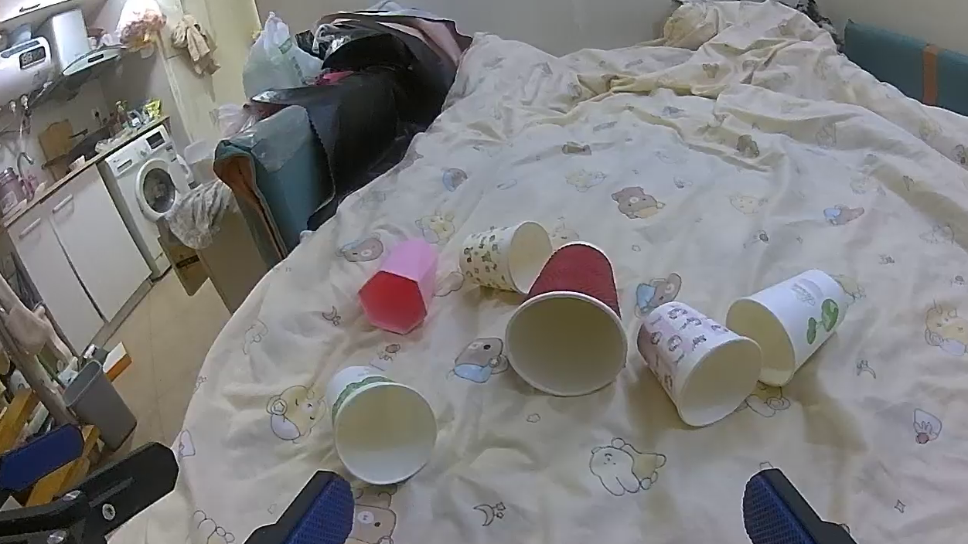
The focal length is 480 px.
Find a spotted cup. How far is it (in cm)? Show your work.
Position in the image: (501, 258)
Opposite edges: (499, 291), (511, 224)
Size in the image = sqrt((511 - 499)**2 + (291 - 224)**2) = 68 px
Real size ~ 6.3 cm
Depth = focal length * real size / size in the image = 480 * 6.3 / 68 = 44.5 cm
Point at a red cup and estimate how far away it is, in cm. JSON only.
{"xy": [570, 324], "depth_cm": 32.6}
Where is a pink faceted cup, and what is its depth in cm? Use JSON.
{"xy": [400, 289], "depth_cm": 41.6}
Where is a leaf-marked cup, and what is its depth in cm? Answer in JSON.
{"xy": [791, 324], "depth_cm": 29.1}
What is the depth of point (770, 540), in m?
0.092
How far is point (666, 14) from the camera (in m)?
1.317
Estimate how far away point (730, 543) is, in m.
0.241
